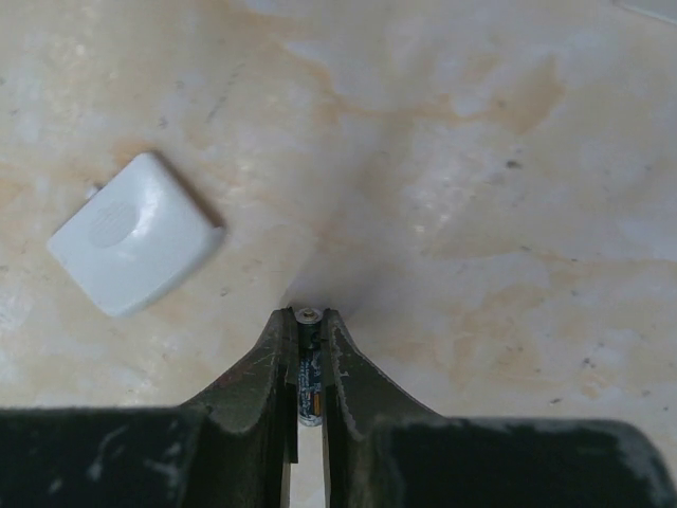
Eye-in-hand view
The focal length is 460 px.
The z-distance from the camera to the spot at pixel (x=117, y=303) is 6 inches.
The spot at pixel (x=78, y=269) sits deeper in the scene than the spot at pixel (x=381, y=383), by 2 inches.
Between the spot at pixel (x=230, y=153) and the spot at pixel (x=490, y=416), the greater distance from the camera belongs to the spot at pixel (x=490, y=416).
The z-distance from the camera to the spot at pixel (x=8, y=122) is 5 inches.
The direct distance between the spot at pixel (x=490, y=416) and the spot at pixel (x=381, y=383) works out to 4 inches.
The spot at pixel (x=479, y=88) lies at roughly 5 inches from the camera.
